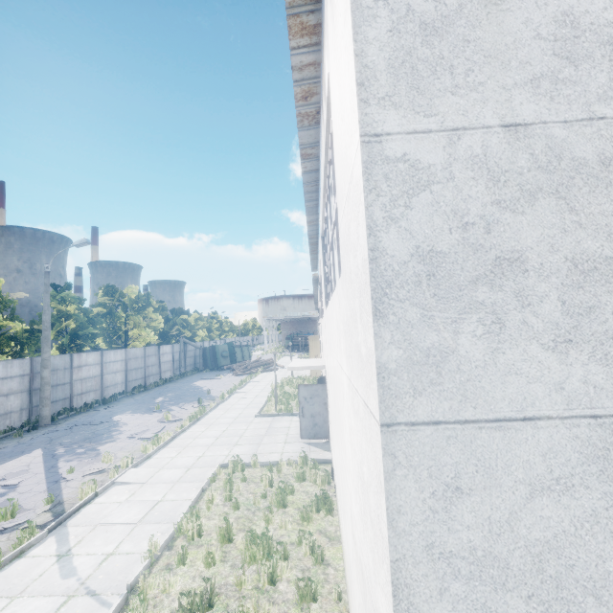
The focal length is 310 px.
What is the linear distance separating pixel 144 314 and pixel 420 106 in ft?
117

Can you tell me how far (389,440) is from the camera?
1.37 meters

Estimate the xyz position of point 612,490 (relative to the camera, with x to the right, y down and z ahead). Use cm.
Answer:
(132, 80, 132)

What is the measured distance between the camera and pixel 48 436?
48.8 ft

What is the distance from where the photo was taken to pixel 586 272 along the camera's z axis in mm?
1400

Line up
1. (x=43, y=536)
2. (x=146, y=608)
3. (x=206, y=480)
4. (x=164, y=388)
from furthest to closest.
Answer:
(x=164, y=388) → (x=206, y=480) → (x=43, y=536) → (x=146, y=608)

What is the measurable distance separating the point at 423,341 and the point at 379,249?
0.47 meters

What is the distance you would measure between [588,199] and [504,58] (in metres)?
0.79

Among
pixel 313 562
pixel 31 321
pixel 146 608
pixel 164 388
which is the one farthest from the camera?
pixel 164 388

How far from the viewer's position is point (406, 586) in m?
1.32

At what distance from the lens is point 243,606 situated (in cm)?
471

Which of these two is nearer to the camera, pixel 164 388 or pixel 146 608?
pixel 146 608

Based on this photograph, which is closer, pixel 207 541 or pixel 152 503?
pixel 207 541

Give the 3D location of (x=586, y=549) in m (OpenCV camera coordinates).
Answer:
(1.20, 1.04, 1.31)

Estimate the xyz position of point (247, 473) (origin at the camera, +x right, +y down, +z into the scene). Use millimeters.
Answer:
(-1869, 5304, 9727)

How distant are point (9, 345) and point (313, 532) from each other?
25.4 metres

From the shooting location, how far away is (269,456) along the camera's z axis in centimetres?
1100

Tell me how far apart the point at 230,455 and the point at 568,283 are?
1204 cm

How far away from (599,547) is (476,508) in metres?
0.53

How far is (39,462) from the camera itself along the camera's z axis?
38.1 ft

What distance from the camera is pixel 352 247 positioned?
6.43 feet

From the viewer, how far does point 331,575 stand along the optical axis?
552 cm

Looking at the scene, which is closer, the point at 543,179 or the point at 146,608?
the point at 543,179
